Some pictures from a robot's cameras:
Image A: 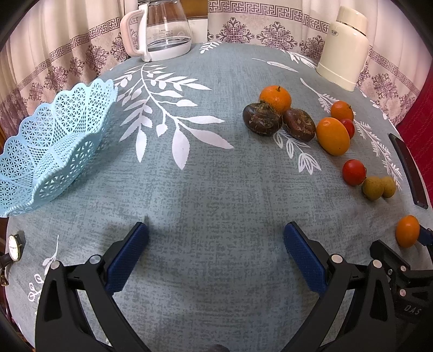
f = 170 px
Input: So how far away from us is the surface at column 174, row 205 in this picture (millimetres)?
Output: 119
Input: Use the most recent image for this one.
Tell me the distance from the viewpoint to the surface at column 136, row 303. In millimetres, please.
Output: 77
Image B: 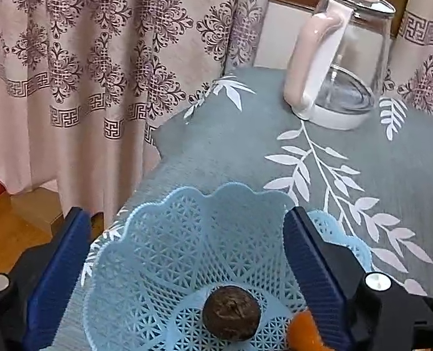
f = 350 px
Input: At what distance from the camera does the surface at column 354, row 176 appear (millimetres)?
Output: 407
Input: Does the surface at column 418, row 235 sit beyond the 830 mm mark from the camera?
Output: No
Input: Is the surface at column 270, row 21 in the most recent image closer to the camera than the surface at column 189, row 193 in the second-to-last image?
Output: No
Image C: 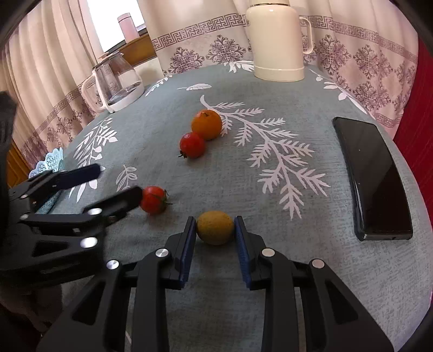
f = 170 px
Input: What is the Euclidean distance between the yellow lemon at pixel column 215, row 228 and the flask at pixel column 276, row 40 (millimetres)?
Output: 352
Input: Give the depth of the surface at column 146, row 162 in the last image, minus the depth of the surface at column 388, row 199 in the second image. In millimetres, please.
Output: -175
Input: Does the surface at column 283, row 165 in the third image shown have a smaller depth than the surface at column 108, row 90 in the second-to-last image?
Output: Yes
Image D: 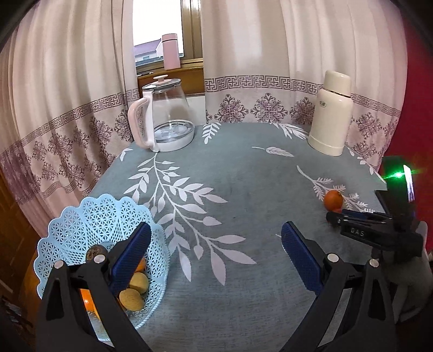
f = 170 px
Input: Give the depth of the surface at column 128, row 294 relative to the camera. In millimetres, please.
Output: 126
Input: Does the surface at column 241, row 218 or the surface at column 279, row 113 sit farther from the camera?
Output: surface at column 279, row 113
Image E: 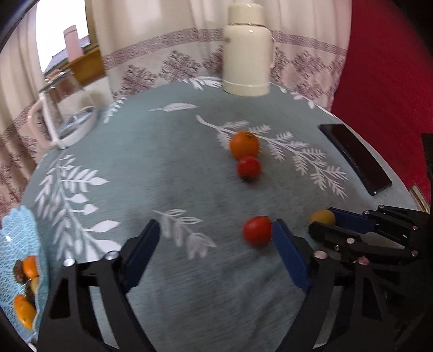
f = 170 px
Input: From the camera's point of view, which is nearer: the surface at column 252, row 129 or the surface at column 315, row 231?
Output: surface at column 315, row 231
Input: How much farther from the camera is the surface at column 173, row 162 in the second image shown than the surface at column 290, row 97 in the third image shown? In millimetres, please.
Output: 122
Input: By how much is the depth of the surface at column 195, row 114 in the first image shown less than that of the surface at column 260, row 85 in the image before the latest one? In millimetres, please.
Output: 358
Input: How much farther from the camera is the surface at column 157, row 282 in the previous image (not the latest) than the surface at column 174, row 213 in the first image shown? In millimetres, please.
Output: 35
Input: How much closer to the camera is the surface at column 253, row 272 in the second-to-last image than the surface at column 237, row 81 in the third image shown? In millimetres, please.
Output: 140
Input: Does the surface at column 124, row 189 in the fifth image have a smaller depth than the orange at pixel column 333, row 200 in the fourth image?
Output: Yes
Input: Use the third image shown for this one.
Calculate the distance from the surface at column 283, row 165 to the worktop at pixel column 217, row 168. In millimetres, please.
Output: 67
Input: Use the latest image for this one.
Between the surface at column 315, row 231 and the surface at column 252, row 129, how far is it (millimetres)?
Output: 185
